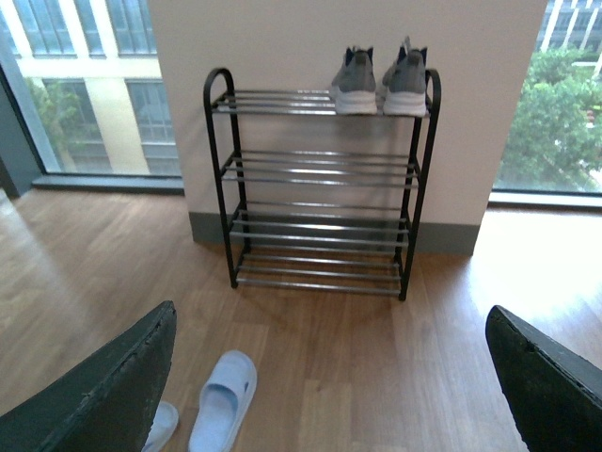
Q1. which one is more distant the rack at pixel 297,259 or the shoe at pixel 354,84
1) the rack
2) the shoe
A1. 1

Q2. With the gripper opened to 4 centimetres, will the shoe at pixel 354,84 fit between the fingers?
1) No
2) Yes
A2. 1

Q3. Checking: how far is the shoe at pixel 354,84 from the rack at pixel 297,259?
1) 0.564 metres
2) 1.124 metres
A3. 1

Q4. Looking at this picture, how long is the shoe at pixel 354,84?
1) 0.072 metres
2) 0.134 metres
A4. 2

